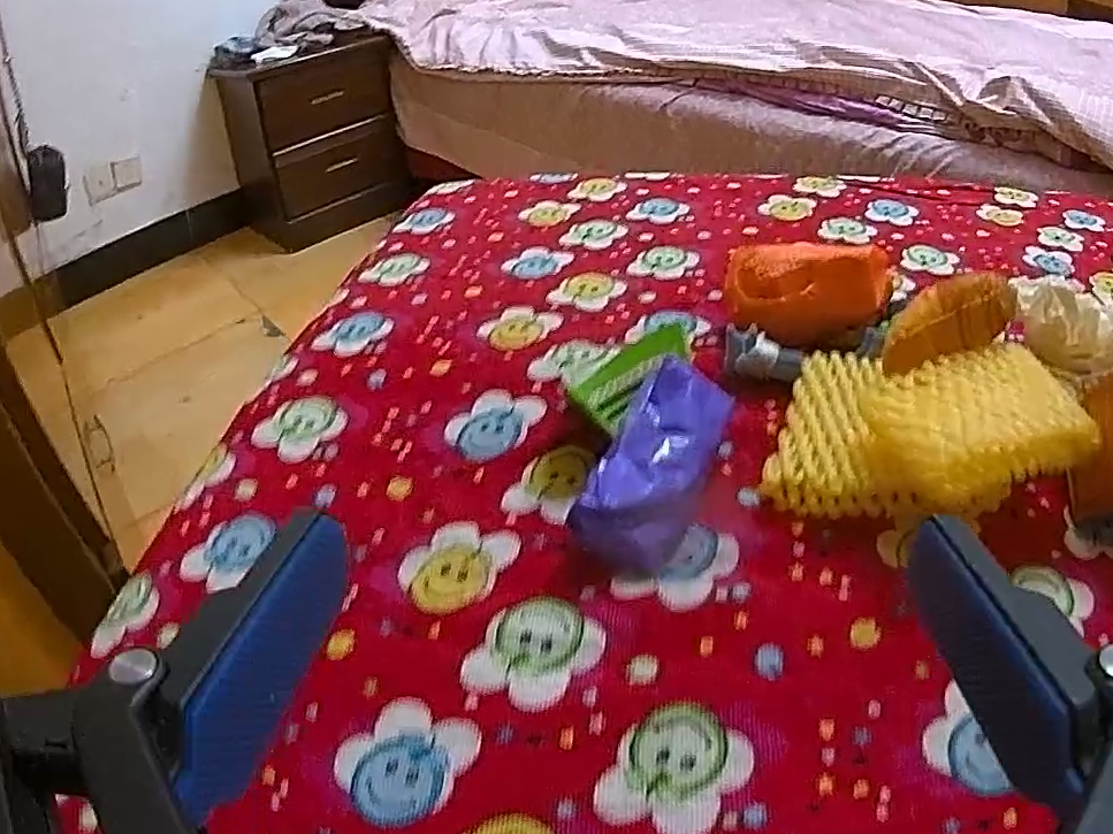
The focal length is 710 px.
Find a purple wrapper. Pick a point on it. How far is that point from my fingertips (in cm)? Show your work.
Where the fingertips would meet: pixel (632, 500), depth ≈ 13.1 cm
Purple wrapper: pixel (638, 503), depth ≈ 21.7 cm
Ahead = object depth - fingertip depth = 21.7 - 13.1 = 8.6 cm
Right of the fingertips ≈ 0.2 cm
Down from the fingertips ≈ 2.4 cm
Total distance = sqrt(ahead^2 + right^2 + down^2) = sqrt(8.6^2 + 0.2^2 + 2.4^2) = 8.9 cm
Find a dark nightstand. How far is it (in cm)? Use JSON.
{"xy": [311, 124], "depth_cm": 168.0}
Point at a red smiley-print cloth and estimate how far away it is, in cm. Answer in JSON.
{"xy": [714, 800], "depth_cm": 14.9}
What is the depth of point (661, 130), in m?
1.279
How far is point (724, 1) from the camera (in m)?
1.982
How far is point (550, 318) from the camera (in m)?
0.358
